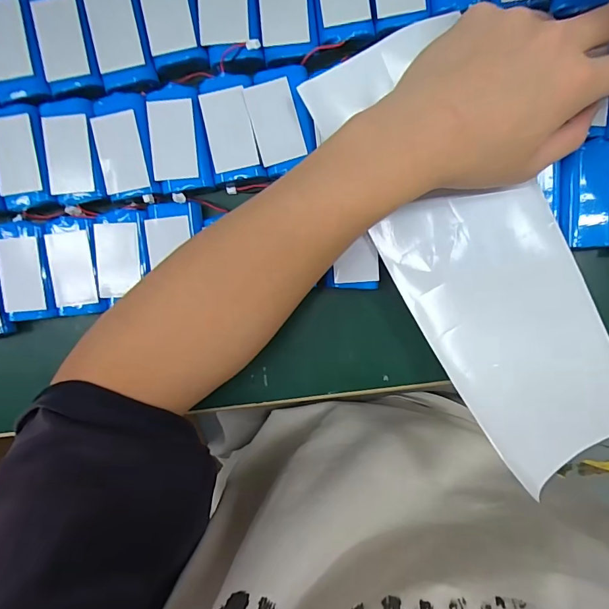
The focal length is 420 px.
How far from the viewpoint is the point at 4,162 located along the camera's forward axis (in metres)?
0.291

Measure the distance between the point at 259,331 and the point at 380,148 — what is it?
0.408ft

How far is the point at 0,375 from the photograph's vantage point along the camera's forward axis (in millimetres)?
780

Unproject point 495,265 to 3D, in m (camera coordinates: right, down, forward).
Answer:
(0.128, -0.026, 0.274)

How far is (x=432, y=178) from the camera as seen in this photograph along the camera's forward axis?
0.223 metres

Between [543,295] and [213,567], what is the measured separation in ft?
0.909

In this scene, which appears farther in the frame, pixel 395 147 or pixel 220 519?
pixel 220 519

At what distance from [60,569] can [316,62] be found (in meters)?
0.312

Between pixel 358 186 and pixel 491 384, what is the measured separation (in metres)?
0.164

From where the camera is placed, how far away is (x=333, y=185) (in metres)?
0.221

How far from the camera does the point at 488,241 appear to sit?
0.895 ft

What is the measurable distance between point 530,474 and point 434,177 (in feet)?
0.678

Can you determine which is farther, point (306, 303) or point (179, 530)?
point (306, 303)

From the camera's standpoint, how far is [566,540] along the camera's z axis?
10.33 inches

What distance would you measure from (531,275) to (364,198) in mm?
135

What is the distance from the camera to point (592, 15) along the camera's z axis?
0.208 meters

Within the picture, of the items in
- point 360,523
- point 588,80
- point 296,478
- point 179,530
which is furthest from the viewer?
point 296,478

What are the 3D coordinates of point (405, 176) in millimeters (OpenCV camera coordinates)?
(54, -67, 221)

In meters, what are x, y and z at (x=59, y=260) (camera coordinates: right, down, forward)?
(-0.169, -0.030, 0.300)

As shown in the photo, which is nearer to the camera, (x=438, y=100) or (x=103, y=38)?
(x=438, y=100)

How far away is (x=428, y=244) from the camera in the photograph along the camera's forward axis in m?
0.273

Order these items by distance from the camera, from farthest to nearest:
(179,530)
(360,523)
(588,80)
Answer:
1. (360,523)
2. (179,530)
3. (588,80)

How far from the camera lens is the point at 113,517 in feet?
0.704
